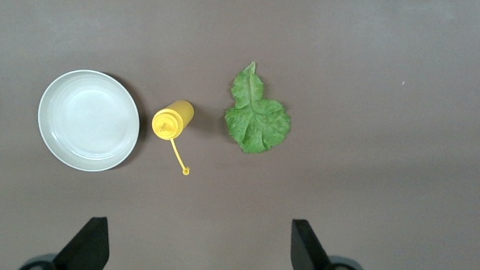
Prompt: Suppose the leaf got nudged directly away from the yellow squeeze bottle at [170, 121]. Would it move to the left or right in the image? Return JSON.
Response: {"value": "right"}

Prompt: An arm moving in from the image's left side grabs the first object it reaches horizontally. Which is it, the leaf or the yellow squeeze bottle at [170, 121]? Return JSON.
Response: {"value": "the yellow squeeze bottle"}

